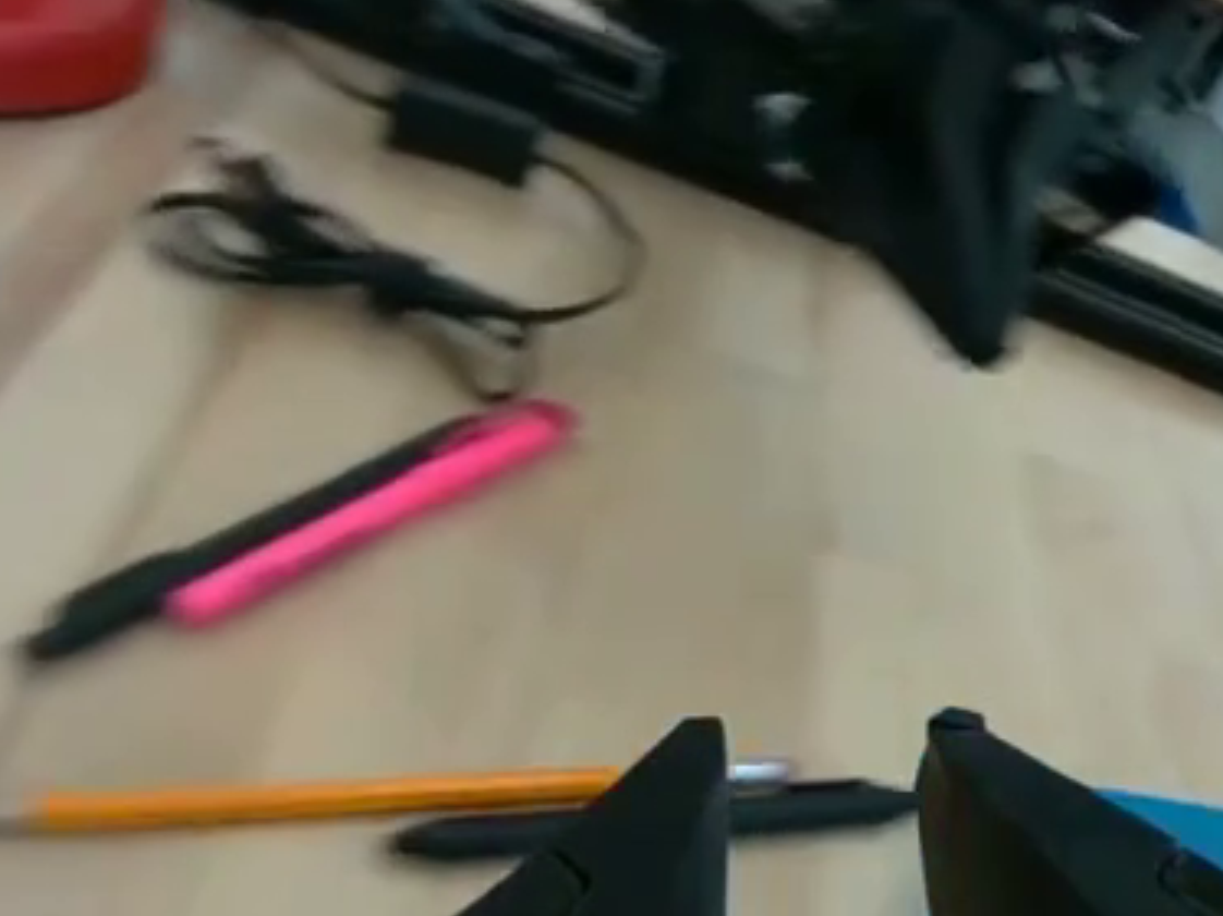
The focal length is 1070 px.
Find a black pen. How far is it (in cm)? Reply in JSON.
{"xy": [109, 603], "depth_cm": 23.9}
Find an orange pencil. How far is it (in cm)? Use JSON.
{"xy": [73, 812], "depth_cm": 21.3}
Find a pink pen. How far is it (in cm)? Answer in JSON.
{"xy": [518, 433], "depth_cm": 32.1}
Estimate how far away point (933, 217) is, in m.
0.261
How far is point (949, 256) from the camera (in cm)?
25.9
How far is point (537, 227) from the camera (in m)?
0.412
